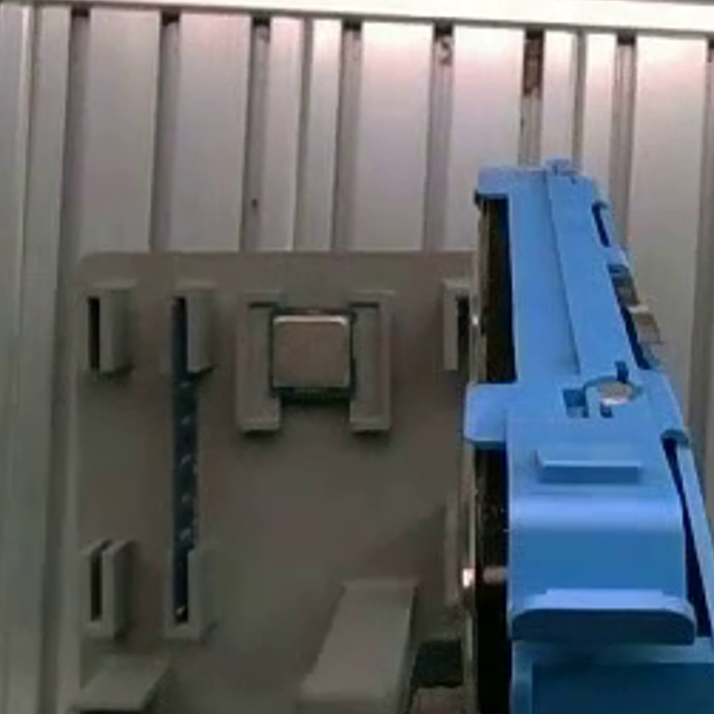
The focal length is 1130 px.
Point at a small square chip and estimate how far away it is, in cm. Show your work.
Pixel: (320, 351)
Edges: (311, 314), (311, 396)
Span in pixels = 396 - 314 = 82 px
True span ≈ 3.5 cm
Depth = focal length × true span / span in pixels = 1130 × 3.5 / 82 = 48.2 cm
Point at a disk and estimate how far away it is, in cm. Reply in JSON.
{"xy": [587, 527], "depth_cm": 10.7}
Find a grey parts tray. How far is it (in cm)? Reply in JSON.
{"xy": [260, 504], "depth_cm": 48.8}
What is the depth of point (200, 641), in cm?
48.9
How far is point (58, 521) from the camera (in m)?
0.495
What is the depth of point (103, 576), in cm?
46.5
